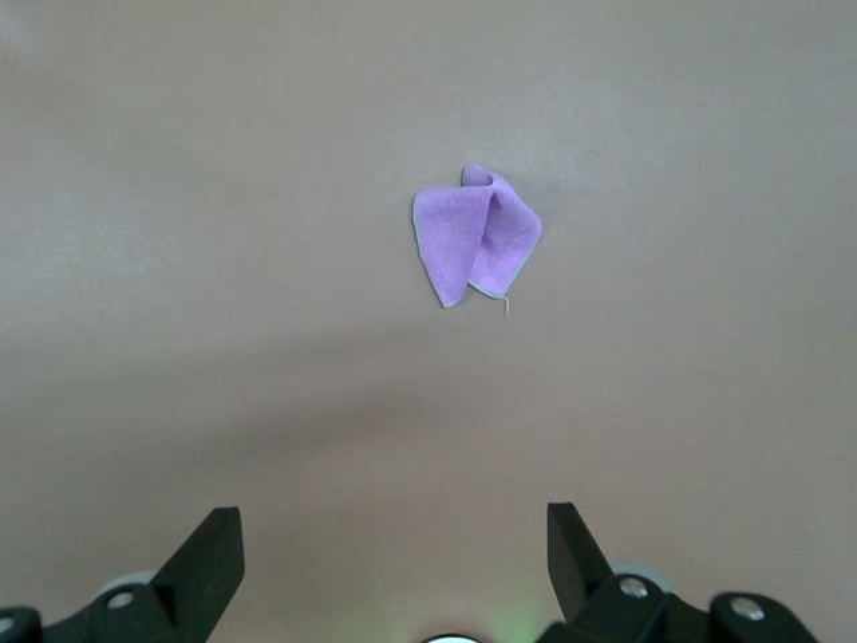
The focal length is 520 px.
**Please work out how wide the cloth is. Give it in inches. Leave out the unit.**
5.4

